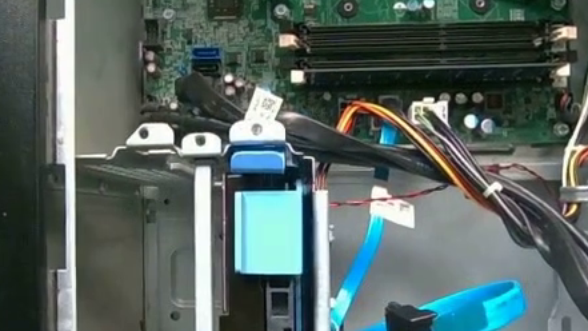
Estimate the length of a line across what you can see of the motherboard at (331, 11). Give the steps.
Real size ≈ 24.3 cm
Opposite edges: (145, 8), (569, 17)
Apparent size = √((569 - 145)² + (17 - 8)²) = 424 px
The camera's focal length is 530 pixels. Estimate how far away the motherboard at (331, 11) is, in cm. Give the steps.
Depth = focal length · real size / apparent size = 530 · 24.3 / 424 = 30.4 cm
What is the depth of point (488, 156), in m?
0.303
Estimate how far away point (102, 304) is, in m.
0.246
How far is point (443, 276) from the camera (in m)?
0.318
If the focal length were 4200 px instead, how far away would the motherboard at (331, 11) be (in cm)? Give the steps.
Depth = focal length · real size / apparent size = 4200 · 24.3 / 424 = 240.7 cm
